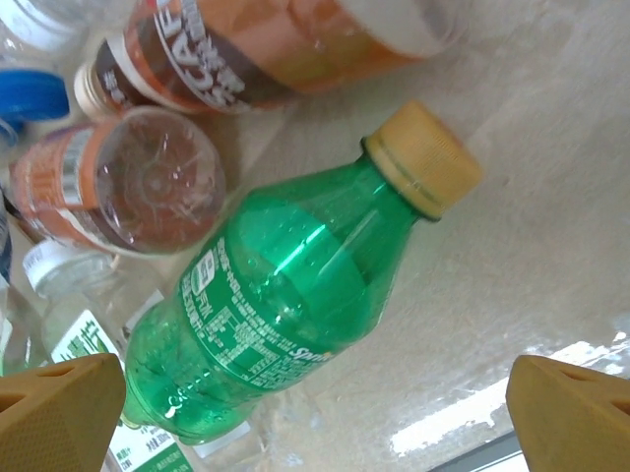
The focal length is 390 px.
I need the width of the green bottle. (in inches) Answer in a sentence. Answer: The width of the green bottle is 2.2 inches.
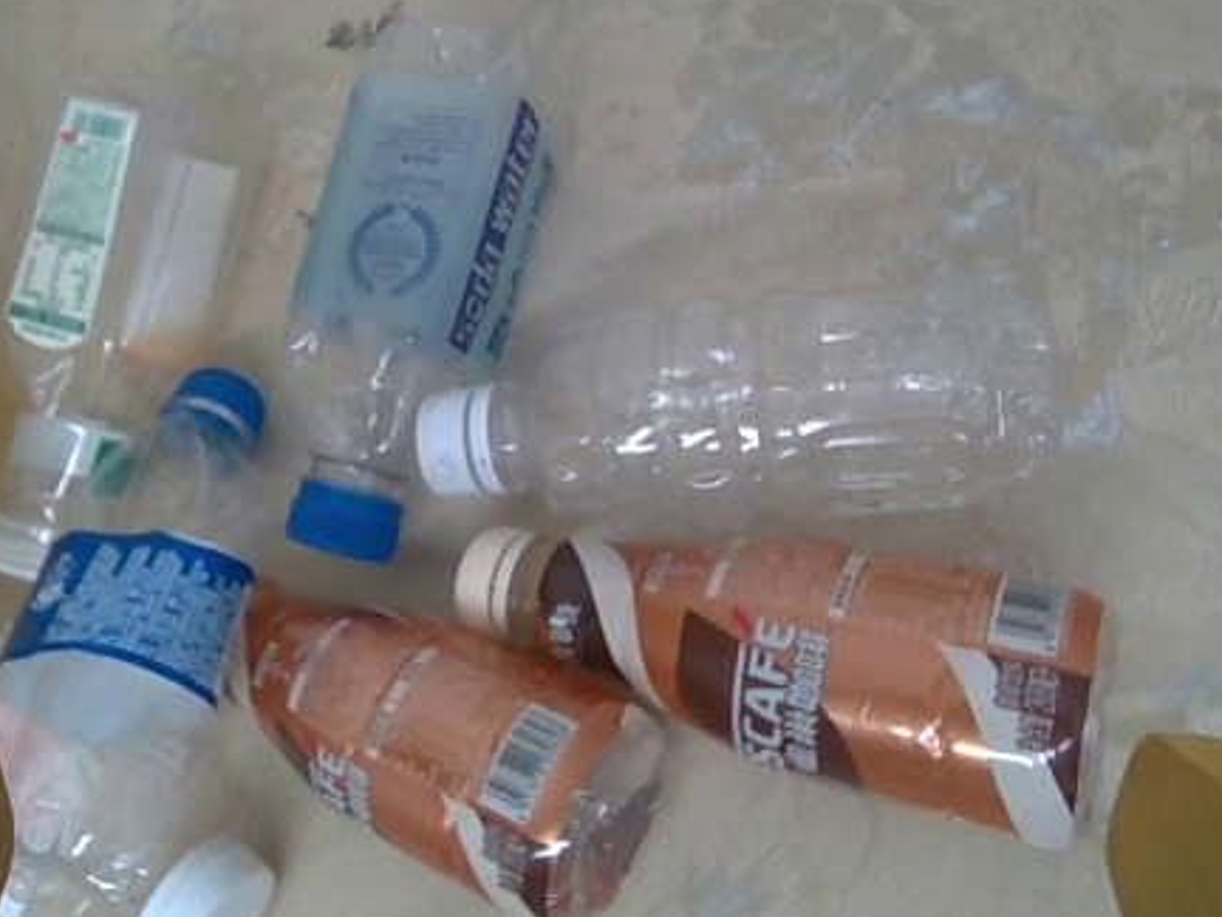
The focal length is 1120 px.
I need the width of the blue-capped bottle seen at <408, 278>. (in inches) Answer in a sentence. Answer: The width of the blue-capped bottle seen at <408, 278> is 2.6 inches.
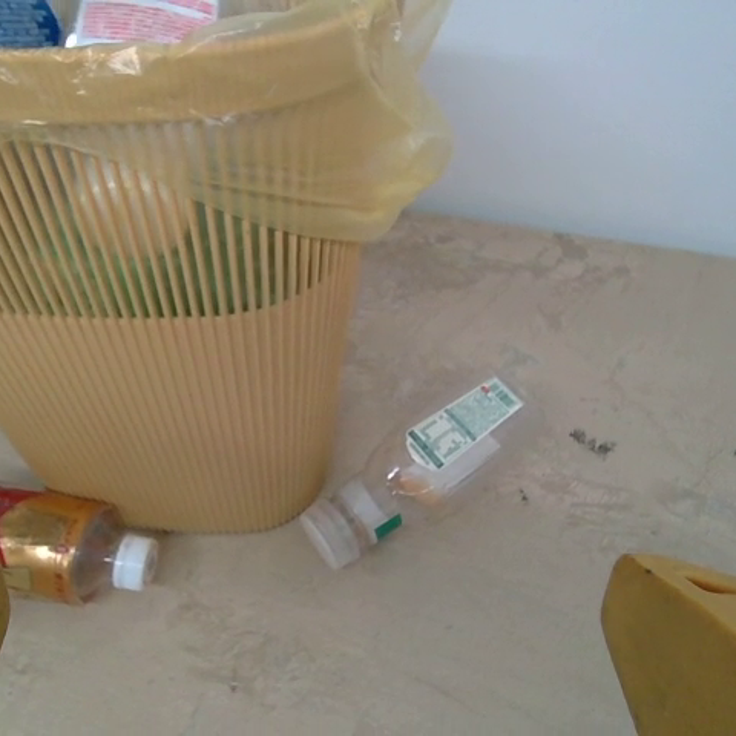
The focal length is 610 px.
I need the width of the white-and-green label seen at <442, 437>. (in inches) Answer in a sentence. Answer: The width of the white-and-green label seen at <442, 437> is 1.1 inches.
